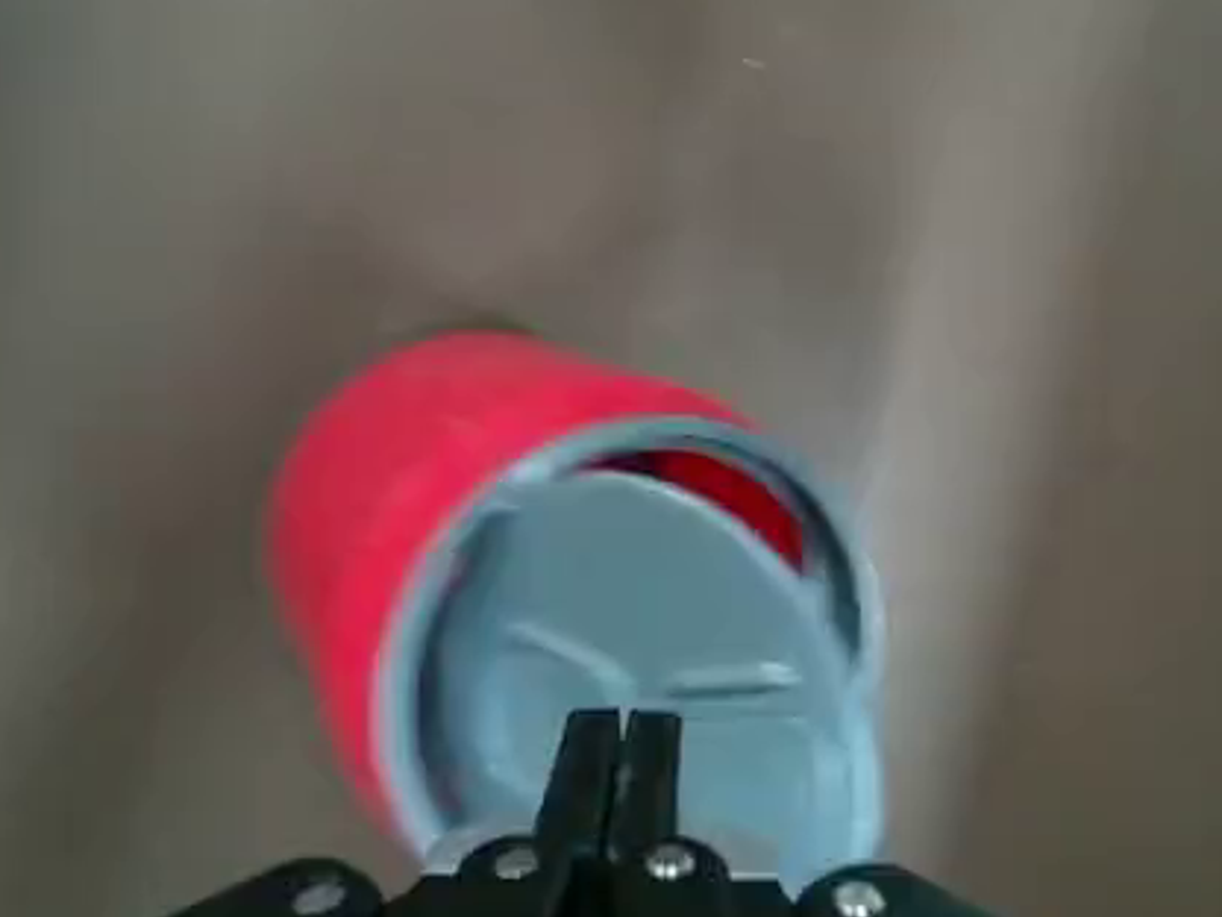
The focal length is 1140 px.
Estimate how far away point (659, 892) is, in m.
0.106
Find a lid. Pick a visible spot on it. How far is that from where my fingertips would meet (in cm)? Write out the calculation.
Where the fingertips would meet: at (629, 774), depth ≈ 15.6 cm
Lid: at (609, 592), depth ≈ 35.3 cm
Forward = object depth − fingertip depth = 35.3 − 15.6 = 19.7 cm
Right of the fingertips ≈ -1.6 cm
Down from the fingertips ≈ 0.7 cm
Straight-line distance = √(forward² + right² + down²) = √(19.7² + (-1.6)² + 0.7²) = 19.8 cm
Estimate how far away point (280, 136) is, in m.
0.487
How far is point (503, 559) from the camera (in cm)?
34.7
